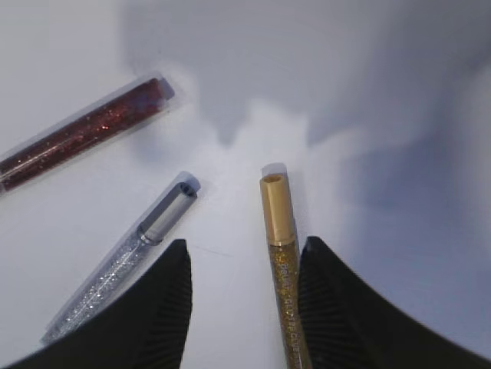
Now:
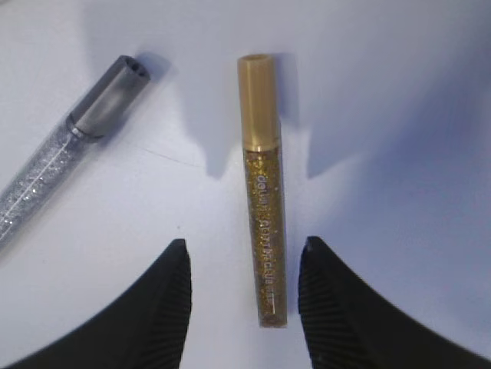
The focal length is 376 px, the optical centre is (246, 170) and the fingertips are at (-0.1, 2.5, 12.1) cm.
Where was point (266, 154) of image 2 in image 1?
[286, 247]
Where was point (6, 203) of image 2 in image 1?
[88, 294]
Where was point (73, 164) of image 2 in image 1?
[140, 262]
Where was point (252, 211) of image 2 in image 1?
[277, 291]
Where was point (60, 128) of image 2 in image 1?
[132, 236]
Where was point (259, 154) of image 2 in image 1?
[280, 247]
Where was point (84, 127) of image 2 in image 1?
[150, 236]
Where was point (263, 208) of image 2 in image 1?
[286, 289]
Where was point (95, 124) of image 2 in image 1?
[158, 232]
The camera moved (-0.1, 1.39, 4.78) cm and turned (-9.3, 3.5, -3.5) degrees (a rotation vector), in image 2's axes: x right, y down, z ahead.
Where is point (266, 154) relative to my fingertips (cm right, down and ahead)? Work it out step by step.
Same point in image 1: (286, 247)
Lens distortion: small
Without the rotation = (286, 247) rotated by (9.3, -3.5, 3.5) degrees = (259, 186)
Shift in y = 186 - 154 = 32 px
Pixels from centre = 186 - 170 = 16 px
Depth = (focal length * move down - pixels from centre * move ahead) / shift = (376 * 1.39 - 16 * 4.78) / 32 = (522.64 - 76.48) / 32 = 446.16 / 32 = 13.9 cm
Right of the camera = (x - centre x) * depth / focal length = (266 - 246) * 13.9 / 376 = 0.7 cm
Down from the camera = (y - centre y) * depth / focal length = (154 - 170) * 13.9 / 376 = -0.6 cm
From the fingertips = (right, down, depth) - fingertips = (0.7, -0.6, 13.9) - (-0.1, 2.5, 12.1) = (0.8, -3.1, 1.8) cm
Would closing now pinch that exact spot? no
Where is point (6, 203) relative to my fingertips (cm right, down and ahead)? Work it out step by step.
Same point in image 1: (88, 294)
Lens distortion: small
Without the rotation = (88, 294) rotated by (9.3, -3.5, 3.5) degrees = (61, 221)
Shift in x = 61 - 6 = 55 px
Pixels from centre = 61 - 246 = -185 px
Depth = (focal length * move right - pixels from centre * move ahead) / shift = (376 * (-0.1) - (-185) * 4.78) / 55 = (-37.6 - (-884.3)) / 55 = 846.7 / 55 = 15.4 cm
Right of the camera = (x - centre x) * depth / focal length = (6 - 246) * 15.4 / 376 = -9.8 cm
Down from the camera = (y - centre y) * depth / focal length = (203 - 170) * 15.4 / 376 = 1.4 cm
From the fingertips = (right, down, depth) - fingertips = (-9.8, 1.4, 15.4) - (-0.1, 2.5, 12.1) = (-9.7, -1.1, 3.3) cm
Would closing now pinch that exact spot? no
